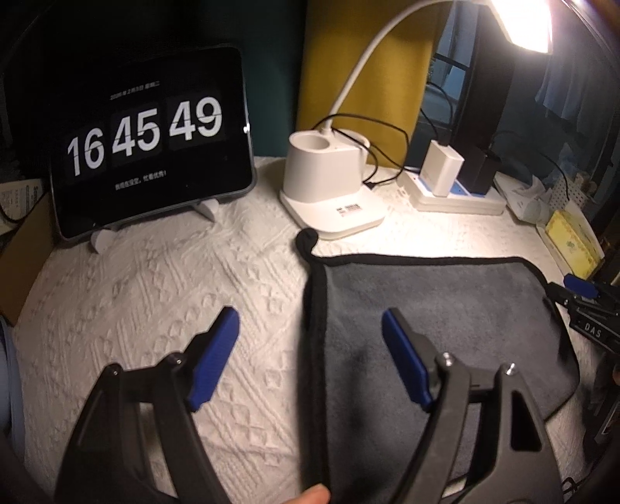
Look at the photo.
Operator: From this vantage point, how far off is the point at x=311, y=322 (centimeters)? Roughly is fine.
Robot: 15 centimeters
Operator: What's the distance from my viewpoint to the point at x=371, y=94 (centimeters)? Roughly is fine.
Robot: 22 centimeters
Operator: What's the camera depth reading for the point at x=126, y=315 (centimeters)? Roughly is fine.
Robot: 15 centimeters
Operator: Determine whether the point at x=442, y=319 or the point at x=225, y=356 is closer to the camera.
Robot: the point at x=225, y=356
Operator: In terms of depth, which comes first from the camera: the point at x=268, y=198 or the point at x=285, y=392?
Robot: the point at x=285, y=392
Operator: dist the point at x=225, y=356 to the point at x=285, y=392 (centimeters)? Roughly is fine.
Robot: 6 centimeters
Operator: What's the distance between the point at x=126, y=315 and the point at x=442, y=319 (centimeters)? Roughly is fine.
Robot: 25 centimeters
